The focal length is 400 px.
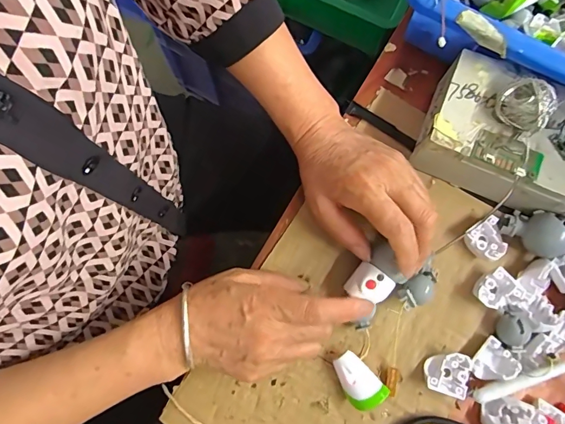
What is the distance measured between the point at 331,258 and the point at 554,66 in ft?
0.759

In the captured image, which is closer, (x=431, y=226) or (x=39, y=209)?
(x=39, y=209)

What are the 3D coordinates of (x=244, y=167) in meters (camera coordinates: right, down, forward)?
(-0.048, -0.057, 0.511)

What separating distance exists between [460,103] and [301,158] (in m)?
0.136

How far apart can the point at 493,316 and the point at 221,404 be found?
23.9 cm

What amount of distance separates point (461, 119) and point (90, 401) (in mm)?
349

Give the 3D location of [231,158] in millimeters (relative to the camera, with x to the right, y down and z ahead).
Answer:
(-64, -68, 510)

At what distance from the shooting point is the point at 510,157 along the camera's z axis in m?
0.313

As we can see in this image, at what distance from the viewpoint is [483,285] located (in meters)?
0.336

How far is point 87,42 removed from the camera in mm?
192

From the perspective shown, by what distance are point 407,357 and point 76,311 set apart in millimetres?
272

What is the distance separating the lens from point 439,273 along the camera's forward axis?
1.135 feet

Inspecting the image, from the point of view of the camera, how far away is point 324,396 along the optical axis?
328mm

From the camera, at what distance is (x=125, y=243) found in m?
0.300

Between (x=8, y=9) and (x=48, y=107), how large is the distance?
4.1cm

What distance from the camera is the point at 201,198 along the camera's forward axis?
0.525 meters

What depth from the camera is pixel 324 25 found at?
60.6cm

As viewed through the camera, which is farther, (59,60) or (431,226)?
(431,226)

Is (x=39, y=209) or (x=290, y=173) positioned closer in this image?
(x=39, y=209)

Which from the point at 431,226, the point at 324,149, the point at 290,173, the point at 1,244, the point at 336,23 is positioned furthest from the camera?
the point at 336,23

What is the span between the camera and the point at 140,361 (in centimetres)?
29.3

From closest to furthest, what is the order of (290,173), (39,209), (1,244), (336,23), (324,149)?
(1,244)
(39,209)
(324,149)
(290,173)
(336,23)

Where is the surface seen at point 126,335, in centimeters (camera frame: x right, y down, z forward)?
(-11.5, 9.0, 29.5)
